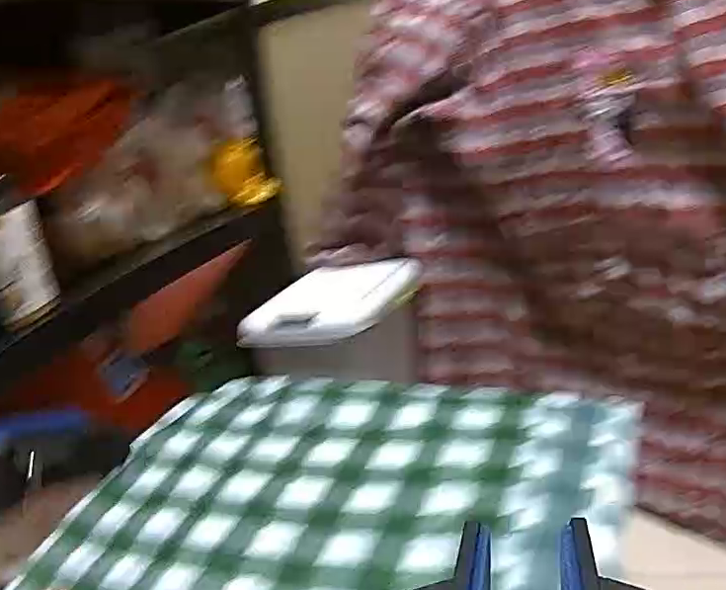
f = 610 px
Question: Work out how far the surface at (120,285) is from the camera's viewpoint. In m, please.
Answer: 0.67m

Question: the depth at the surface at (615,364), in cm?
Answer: 77cm

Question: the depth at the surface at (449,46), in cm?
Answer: 78cm

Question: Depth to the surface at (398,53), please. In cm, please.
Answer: 81cm

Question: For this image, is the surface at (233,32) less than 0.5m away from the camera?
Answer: nope

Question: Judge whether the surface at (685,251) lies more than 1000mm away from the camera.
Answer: nope

